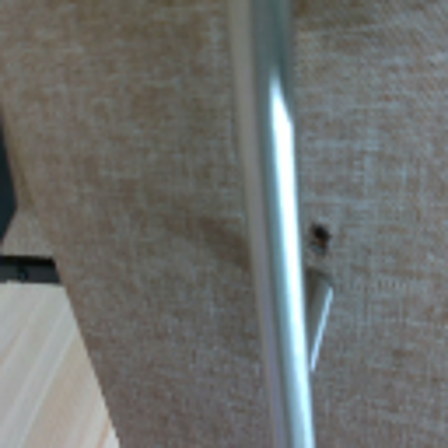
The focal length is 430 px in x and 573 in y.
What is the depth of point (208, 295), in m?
0.16
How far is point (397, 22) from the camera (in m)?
0.10
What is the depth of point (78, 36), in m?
0.13
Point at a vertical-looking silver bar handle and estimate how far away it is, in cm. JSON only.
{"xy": [257, 54], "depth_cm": 7.1}
